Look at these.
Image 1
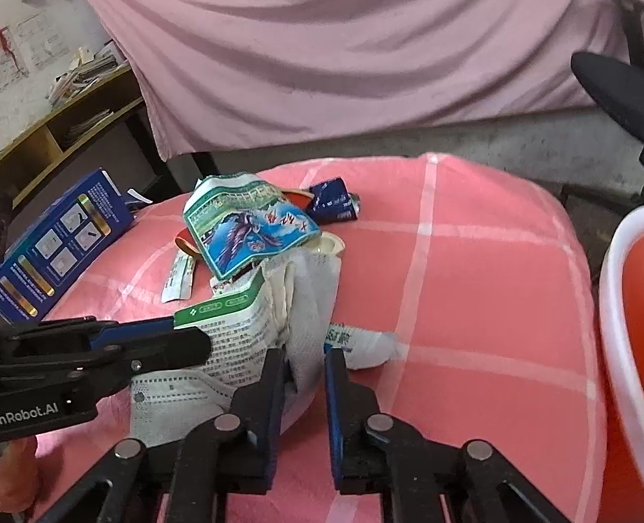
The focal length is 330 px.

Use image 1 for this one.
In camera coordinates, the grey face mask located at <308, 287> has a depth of 13.9 cm.
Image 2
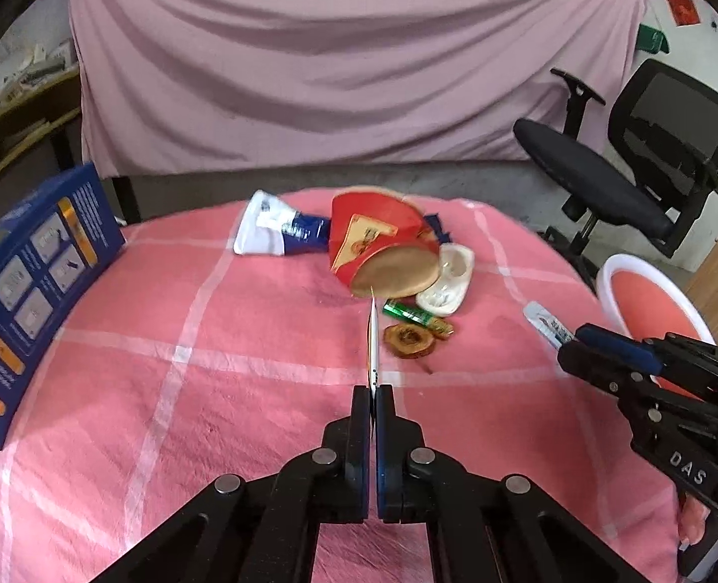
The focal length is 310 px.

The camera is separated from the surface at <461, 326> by 17.4 cm.
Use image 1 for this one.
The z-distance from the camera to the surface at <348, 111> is 91.2 cm.
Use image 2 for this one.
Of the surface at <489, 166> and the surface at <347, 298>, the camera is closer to the surface at <347, 298>.
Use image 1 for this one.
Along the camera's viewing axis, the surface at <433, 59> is 72.1 cm out.
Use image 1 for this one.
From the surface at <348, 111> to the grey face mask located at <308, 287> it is 90.8 cm.
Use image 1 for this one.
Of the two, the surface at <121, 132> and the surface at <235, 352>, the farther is the surface at <121, 132>.
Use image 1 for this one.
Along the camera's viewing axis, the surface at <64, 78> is 74.0 cm out.
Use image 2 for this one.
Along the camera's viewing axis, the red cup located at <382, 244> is 15.6 cm out.
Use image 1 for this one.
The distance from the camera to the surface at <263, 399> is 8.4 cm.
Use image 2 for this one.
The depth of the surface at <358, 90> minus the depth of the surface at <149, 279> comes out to 58.3 cm.
